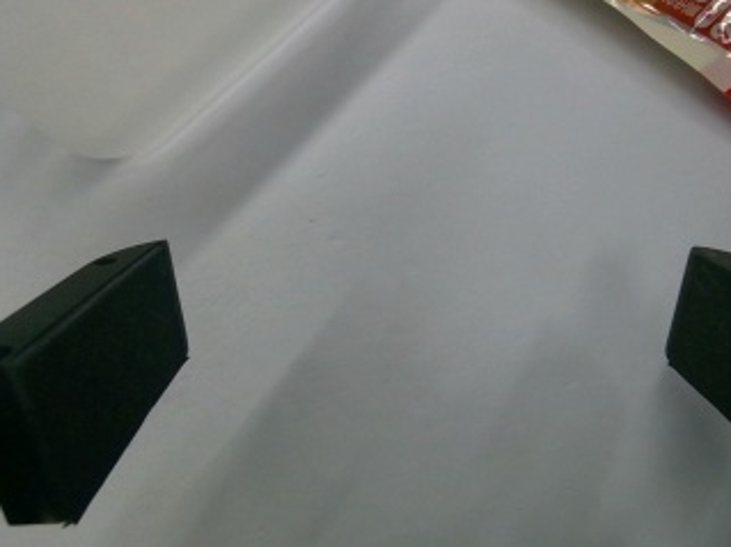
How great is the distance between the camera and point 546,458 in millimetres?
104

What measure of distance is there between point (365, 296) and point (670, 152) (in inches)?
3.51

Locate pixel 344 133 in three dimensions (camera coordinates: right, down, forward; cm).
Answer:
(-0.6, -4.3, 15.2)

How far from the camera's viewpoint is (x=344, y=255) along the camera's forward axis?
0.443ft

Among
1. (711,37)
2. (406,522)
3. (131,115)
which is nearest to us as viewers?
(406,522)

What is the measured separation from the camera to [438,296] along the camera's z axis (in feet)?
0.41

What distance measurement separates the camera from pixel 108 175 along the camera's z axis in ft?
0.54

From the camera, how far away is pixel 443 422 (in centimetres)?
11.2

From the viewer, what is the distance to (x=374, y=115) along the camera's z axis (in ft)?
0.50

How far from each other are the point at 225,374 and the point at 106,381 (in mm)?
57

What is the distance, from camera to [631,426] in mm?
103

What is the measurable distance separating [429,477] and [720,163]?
0.11 m

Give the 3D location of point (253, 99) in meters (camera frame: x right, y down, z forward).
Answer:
(-0.037, -0.058, 0.166)

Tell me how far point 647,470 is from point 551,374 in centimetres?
2.7

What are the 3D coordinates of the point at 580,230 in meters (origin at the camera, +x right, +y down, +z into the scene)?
(0.055, -0.011, 0.123)

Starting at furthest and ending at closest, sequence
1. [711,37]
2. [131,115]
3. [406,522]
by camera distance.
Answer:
[131,115] > [711,37] > [406,522]

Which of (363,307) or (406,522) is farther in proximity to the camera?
(363,307)

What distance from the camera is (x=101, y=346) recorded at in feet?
0.24

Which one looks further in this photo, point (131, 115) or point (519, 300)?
point (131, 115)

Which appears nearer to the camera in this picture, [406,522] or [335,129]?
[406,522]

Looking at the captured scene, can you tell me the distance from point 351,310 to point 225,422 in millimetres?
41

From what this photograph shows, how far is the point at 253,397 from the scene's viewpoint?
12.4cm
